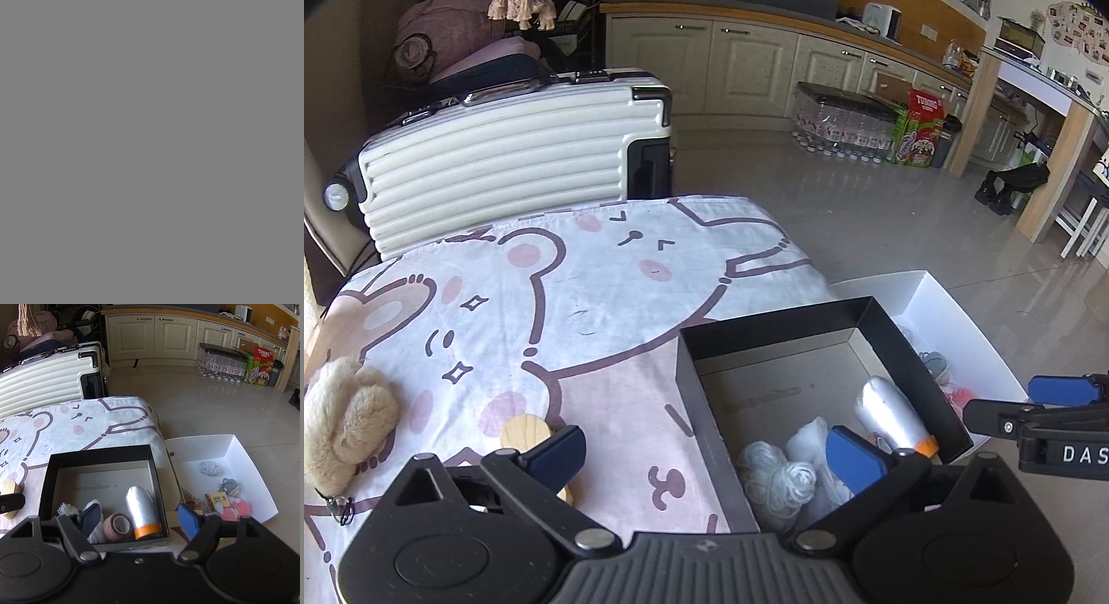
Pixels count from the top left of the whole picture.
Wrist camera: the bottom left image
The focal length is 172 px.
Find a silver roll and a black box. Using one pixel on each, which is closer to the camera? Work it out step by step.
Silver roll: at (140, 509), depth ≈ 27.2 cm
Black box: at (101, 455), depth ≈ 33.2 cm
Comparison: 27.2 < 33.2
Closer: silver roll
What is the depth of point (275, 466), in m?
0.60
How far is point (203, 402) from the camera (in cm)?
90.7
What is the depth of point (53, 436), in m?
0.45
